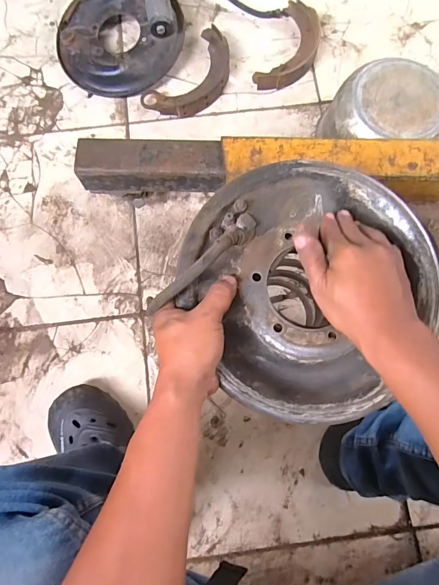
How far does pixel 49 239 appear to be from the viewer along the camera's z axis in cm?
73.8

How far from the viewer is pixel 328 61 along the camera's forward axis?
817 mm

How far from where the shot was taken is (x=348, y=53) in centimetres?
82.2

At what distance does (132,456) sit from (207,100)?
27.70 inches

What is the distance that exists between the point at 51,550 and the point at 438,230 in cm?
77.3

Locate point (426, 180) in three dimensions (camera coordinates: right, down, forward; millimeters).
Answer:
(315, -171, 588)

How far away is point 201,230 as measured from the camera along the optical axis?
1.306ft

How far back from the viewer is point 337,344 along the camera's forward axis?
39.6 cm

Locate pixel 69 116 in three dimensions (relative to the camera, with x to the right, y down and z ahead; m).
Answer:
(-0.310, -0.363, 0.796)

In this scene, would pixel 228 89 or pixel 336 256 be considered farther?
pixel 228 89

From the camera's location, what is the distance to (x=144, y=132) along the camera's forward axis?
2.602 ft

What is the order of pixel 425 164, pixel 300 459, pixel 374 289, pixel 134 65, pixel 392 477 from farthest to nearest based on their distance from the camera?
pixel 134 65, pixel 300 459, pixel 425 164, pixel 392 477, pixel 374 289

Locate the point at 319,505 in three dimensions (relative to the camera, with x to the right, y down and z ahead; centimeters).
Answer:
(16.3, 35.0, 63.4)

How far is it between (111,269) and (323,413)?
0.492 metres

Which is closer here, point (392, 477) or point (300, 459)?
point (392, 477)

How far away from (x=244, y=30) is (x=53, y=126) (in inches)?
17.88

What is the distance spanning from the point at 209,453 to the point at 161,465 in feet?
1.258

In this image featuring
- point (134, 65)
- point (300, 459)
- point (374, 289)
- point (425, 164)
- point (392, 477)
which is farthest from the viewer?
point (134, 65)

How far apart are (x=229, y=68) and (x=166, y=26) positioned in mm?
147

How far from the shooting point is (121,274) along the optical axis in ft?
2.381

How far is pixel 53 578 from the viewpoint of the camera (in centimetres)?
26.6

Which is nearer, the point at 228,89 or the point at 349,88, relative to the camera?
the point at 349,88

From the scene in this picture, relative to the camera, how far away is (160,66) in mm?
774
